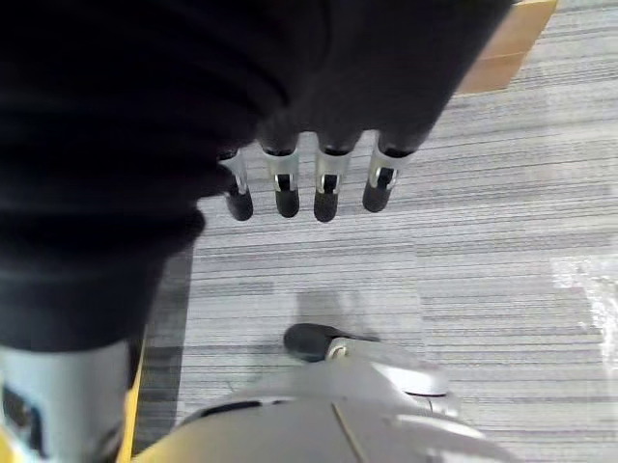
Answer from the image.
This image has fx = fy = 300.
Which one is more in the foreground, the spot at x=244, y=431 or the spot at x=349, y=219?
the spot at x=244, y=431
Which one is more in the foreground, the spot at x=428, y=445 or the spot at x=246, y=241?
the spot at x=428, y=445
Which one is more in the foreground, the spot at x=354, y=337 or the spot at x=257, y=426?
the spot at x=257, y=426
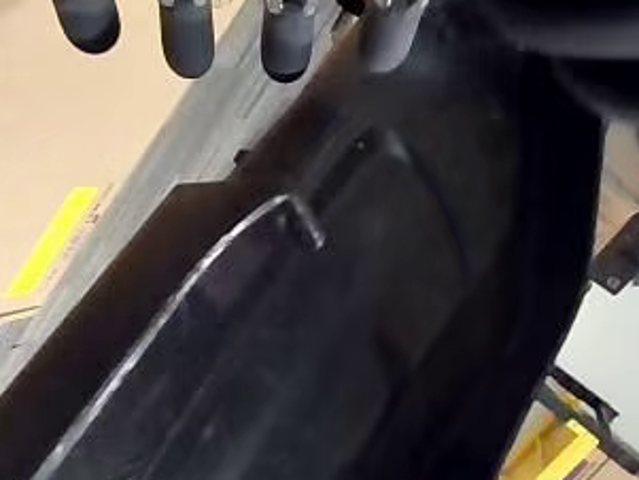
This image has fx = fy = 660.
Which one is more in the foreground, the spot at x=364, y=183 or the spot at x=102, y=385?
the spot at x=102, y=385
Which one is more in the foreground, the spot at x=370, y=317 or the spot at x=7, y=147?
the spot at x=370, y=317
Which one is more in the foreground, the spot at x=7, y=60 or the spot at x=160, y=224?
the spot at x=160, y=224
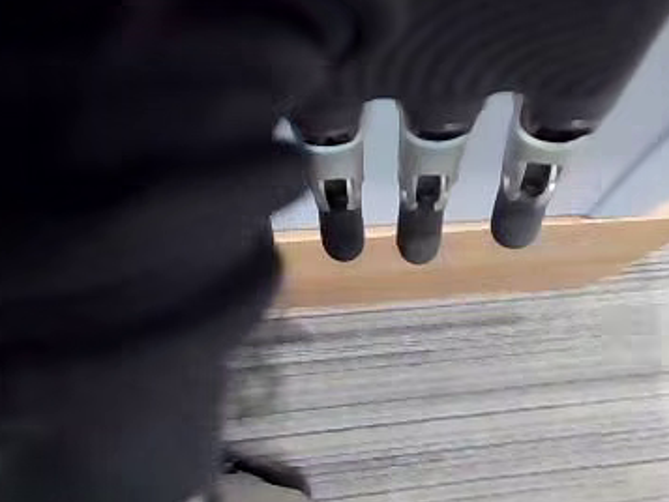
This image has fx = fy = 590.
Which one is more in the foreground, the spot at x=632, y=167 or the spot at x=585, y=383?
the spot at x=632, y=167
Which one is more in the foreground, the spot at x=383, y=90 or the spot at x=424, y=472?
the spot at x=383, y=90
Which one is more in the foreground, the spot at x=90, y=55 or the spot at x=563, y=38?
the spot at x=90, y=55
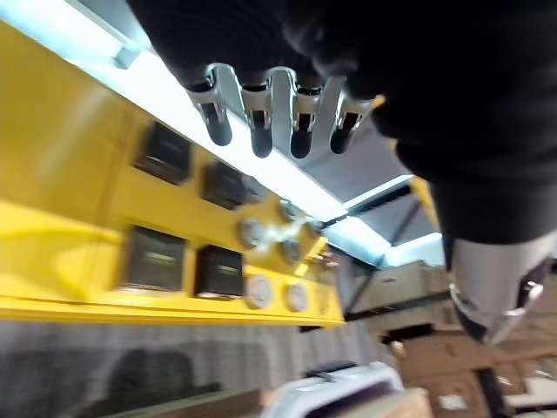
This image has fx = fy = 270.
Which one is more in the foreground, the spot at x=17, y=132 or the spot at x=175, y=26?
the spot at x=175, y=26
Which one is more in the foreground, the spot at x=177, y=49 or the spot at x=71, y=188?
the spot at x=177, y=49
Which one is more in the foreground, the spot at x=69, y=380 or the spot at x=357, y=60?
the spot at x=357, y=60
